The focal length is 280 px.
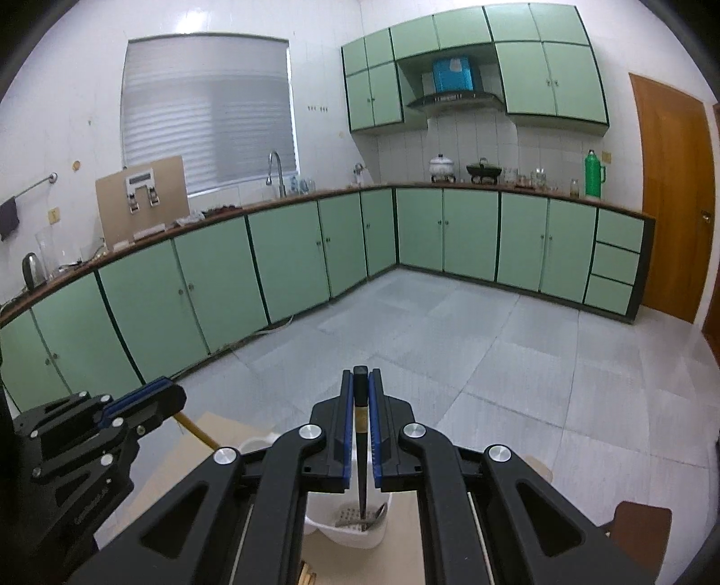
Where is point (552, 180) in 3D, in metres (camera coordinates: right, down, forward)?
(1.613, -1.051, 1.717)

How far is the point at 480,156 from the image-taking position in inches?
81.16

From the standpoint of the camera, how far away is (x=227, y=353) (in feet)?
4.941

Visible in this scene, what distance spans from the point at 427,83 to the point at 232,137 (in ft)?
6.244

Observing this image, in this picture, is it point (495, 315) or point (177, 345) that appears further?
point (495, 315)

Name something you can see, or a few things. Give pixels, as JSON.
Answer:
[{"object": "wooden handle", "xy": [196, 430]}, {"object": "black-handled utensil", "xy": [361, 446]}]

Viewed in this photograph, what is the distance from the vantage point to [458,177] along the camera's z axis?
7.521 ft

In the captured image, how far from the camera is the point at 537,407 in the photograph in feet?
3.016

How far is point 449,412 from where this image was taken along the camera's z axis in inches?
39.26

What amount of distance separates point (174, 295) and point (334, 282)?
1.098 m

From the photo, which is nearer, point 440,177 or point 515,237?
point 515,237

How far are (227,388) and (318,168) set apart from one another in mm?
1958

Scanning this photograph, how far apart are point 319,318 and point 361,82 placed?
2252 mm

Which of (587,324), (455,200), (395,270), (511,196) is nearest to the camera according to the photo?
(587,324)

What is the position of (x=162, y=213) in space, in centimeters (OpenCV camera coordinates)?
(-107.7, -50.7, 116.2)

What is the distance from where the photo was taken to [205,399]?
1.144m

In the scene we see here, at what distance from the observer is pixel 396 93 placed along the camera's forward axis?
187.7cm

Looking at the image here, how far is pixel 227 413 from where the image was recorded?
106.5cm
